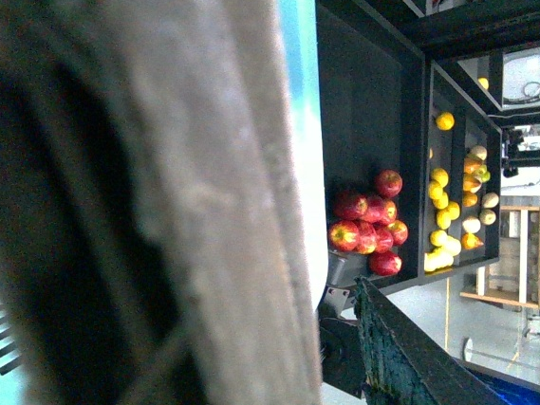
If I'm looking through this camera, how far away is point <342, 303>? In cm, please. 40.5 cm
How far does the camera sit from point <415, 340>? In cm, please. 7.3 cm
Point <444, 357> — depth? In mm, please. 68 mm
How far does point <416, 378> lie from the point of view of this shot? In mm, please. 66 mm
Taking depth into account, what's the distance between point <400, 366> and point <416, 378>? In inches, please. 0.2 in
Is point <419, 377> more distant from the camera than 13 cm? no
